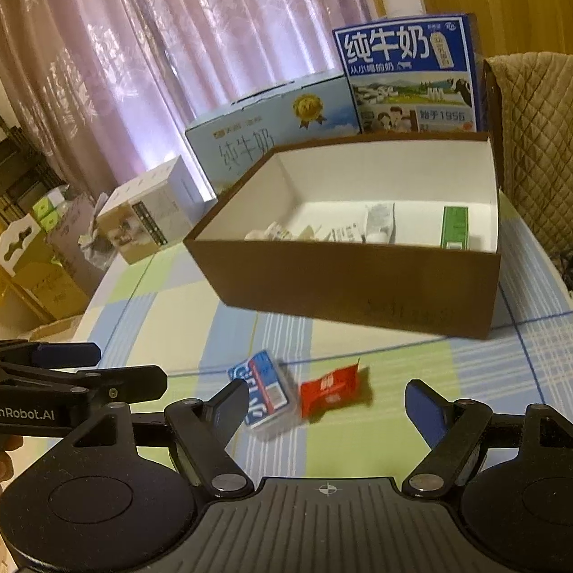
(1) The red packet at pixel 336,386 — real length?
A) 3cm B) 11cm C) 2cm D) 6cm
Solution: D) 6cm
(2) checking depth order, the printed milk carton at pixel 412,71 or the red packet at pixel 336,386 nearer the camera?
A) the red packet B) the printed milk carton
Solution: A) the red packet
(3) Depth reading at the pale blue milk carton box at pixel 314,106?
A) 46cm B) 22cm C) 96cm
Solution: A) 46cm
